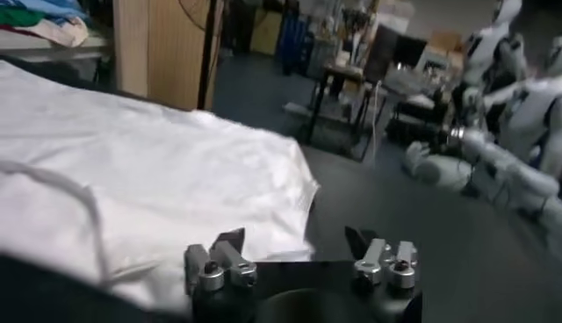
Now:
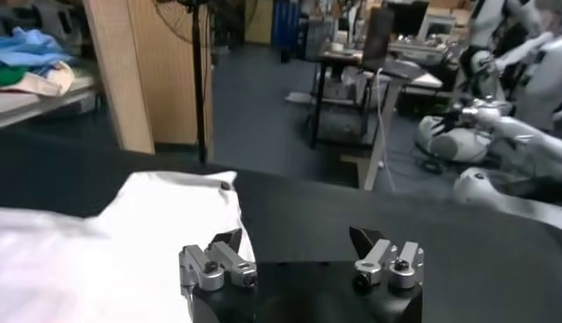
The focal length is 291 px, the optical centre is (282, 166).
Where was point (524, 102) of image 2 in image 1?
[506, 135]
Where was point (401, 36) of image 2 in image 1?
[400, 66]
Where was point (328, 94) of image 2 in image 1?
[324, 110]
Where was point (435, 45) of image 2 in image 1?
[430, 77]
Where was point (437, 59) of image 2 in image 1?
[431, 92]
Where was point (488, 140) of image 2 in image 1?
[469, 171]
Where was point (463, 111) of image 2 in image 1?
[451, 132]
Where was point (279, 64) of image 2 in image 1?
[280, 76]
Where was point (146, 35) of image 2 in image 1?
[159, 18]
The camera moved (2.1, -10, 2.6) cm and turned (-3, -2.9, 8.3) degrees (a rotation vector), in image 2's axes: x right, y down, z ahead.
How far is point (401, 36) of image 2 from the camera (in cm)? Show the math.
Same point in image 1: (400, 66)
Lens distortion: small
With the camera's turn undone = (400, 66) rotated by (3, 2.9, -8.3) degrees = (403, 28)
Shift in y = 28 - 36 = -8 px, too small to triangulate
Depth by eye: about 329.4 cm
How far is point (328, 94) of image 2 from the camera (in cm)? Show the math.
Same point in image 1: (324, 110)
Lens distortion: small
With the camera's turn undone = (324, 110) rotated by (3, 2.9, -8.3) degrees = (330, 87)
Shift in y = 87 - 94 = -7 px, too small to triangulate
Depth by eye: about 354.8 cm
